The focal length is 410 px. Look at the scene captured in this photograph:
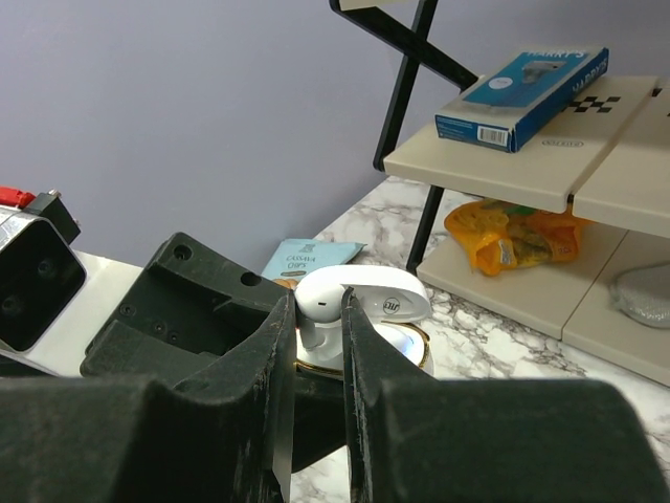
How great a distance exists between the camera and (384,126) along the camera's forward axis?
0.550 meters

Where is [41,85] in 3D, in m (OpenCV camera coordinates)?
(-0.394, -0.224, 0.540)

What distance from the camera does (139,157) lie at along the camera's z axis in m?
0.644

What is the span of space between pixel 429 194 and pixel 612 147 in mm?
282

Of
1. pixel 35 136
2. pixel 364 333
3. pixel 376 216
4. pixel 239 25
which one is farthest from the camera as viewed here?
pixel 376 216

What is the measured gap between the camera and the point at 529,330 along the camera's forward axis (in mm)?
547

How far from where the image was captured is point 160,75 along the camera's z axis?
0.622m

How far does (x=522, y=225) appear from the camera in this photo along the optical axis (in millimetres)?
570

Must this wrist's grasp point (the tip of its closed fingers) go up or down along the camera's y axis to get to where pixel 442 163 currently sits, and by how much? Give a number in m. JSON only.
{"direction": "up", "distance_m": 0.125}

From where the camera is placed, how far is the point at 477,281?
23.73 inches

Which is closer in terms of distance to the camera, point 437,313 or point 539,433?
point 539,433

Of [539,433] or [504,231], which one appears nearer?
[539,433]

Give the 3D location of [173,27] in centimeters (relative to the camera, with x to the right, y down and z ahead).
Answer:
(-24.7, -33.9, 61.0)

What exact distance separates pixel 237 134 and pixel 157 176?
0.509 feet

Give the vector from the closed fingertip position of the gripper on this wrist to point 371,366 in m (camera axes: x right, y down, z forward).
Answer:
(0.013, 0.004, -0.064)

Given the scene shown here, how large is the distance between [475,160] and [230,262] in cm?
36.2

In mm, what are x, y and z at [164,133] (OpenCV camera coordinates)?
(-277, -192, 654)

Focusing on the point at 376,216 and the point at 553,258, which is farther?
the point at 376,216

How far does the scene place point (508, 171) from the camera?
433 millimetres

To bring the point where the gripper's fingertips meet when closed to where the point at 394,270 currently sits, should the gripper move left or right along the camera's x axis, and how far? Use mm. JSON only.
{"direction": "right", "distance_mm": 27}

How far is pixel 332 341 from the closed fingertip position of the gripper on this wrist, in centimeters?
1.5

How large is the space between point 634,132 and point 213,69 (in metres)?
0.592

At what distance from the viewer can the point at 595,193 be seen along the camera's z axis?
36.7 cm

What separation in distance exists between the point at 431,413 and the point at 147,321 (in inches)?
6.72

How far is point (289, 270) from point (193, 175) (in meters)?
0.235

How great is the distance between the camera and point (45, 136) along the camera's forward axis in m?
0.562

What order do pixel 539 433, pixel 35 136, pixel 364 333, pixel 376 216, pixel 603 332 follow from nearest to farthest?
pixel 539 433, pixel 364 333, pixel 603 332, pixel 35 136, pixel 376 216
